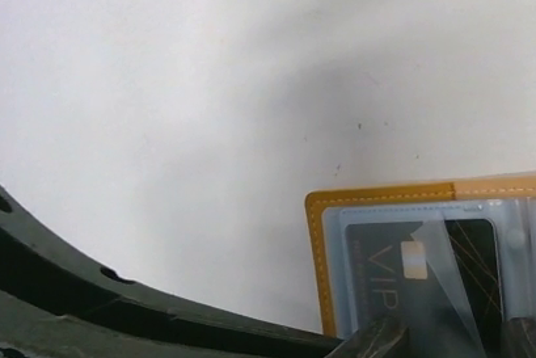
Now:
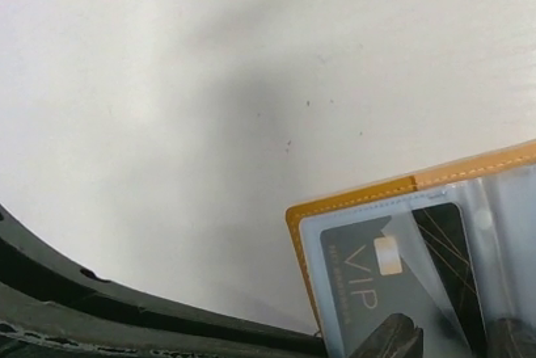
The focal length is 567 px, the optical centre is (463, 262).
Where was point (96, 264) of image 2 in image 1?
[124, 269]
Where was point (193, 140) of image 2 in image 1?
[234, 147]
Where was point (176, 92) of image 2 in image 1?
[219, 97]
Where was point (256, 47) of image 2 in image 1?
[307, 53]
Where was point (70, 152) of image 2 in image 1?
[104, 156]
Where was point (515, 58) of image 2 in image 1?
out of view
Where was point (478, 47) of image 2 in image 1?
out of view
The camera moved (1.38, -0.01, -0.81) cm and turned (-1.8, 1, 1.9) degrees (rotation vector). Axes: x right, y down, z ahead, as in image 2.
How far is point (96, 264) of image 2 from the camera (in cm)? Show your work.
Match in image 1: (124, 269)
Lens distortion: small
Corrected for the turn = (124, 269) rotated by (1.8, -1, -1.9) degrees = (111, 263)
Parallax in x = 111 - 96 = 15 px
Pixels from centre = 111 - 463 = -352 px
Depth = (focal length * move right - pixels from centre * move ahead) / parallax = (567 * 1.38 - (-352) * (-0.81)) / 15 = (782.46 - 285.12) / 15 = 497.34 / 15 = 33.2 cm
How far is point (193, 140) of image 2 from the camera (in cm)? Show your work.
Match in image 1: (234, 147)
Lens distortion: small
Corrected for the turn = (234, 147) rotated by (1.8, -1, -1.9) degrees = (217, 135)
Parallax in x = 217 - 193 = 24 px
Pixels from centre = 217 - 463 = -246 px
Depth = (focal length * move right - pixels from centre * move ahead) / parallax = (567 * 1.38 - (-246) * (-0.81)) / 24 = (782.46 - 199.26) / 24 = 583.2 / 24 = 24.3 cm
